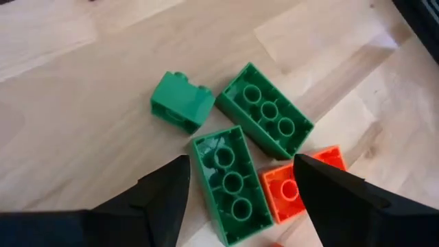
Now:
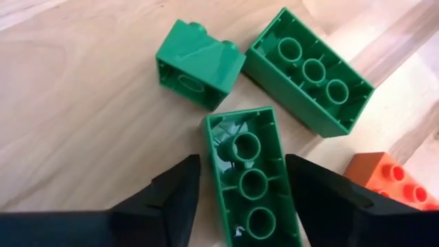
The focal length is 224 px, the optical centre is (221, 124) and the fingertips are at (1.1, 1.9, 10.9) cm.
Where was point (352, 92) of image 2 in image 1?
[297, 128]
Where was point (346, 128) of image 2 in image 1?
[290, 155]
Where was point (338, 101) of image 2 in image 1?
[286, 134]
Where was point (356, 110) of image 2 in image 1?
[299, 141]
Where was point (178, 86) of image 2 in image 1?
[165, 116]
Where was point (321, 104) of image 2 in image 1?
[273, 136]
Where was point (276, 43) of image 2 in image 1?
[242, 88]
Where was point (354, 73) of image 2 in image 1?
[300, 113]
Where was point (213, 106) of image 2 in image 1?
[192, 132]
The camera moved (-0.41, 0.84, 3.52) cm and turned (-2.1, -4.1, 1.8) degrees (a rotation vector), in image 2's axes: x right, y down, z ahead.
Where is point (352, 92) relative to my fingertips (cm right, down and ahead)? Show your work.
Match in image 1: (297, 128)
Lens distortion: small
With the camera's turn undone = (297, 128) rotated by (2.1, 4.1, -1.8) degrees = (315, 117)
Disparity in x = 315 − 352 = -37 px
Pixels from centre = 315 − 221 = 94 px
Depth = (focal length × move right − pixels from centre × move ahead) ÷ disparity = (224 × (-0.41) − 94 × 3.52) ÷ (-37) = (-91.84 − 330.88) ÷ (-37) = -422.72 ÷ (-37) = 11.4 cm
Right of the camera = (x − centre x) × depth ÷ focal length = (352 − 221) × 11.4 ÷ 224 = 6.7 cm
Down from the camera = (y − centre y) × depth ÷ focal length = (92 − 124) × 11.4 ÷ 224 = -1.6 cm
From the fingertips = (right, down, depth) − fingertips = (6.7, -1.6, 11.4) − (1.1, 1.9, 10.9) = (5.6, -3.5, 0.5) cm
Between the fingers? no
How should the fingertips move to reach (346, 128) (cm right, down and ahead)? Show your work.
Match in image 1: (290, 155)
Lens distortion: small
With the camera's turn undone = (290, 155) rotated by (2.1, 4.1, -1.8) degrees = (308, 145)
Disparity in x = 308 − 346 = -38 px
Pixels from centre = 308 − 221 = 87 px
Depth = (focal length × move right − pixels from centre × move ahead) ÷ disparity = (224 × (-0.41) − 87 × 3.52) ÷ (-38) = (-91.84 − 306.24) ÷ (-38) = -398.08 ÷ (-38) = 10.5 cm
Right of the camera = (x − centre x) × depth ÷ focal length = (346 − 221) × 10.5 ÷ 224 = 5.9 cm
Down from the camera = (y − centre y) × depth ÷ focal length = (128 − 124) × 10.5 ÷ 224 = 0.2 cm
From the fingertips = (right, down, depth) − fingertips = (5.9, 0.2, 10.5) − (1.1, 1.9, 10.9) = (4.8, -1.7, -0.4) cm
Between the fingers? maybe
